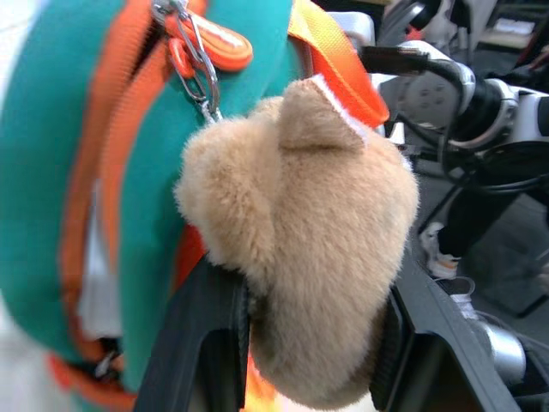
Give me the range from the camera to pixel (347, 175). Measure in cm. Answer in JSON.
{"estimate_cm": 6.7}
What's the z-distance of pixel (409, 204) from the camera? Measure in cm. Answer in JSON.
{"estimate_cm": 7.1}
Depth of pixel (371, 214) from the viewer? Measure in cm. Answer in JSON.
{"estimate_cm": 6.6}
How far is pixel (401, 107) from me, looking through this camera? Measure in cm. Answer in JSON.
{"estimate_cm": 28.4}
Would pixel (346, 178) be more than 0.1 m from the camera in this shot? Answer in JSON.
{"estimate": false}
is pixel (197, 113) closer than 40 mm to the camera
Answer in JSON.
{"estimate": false}
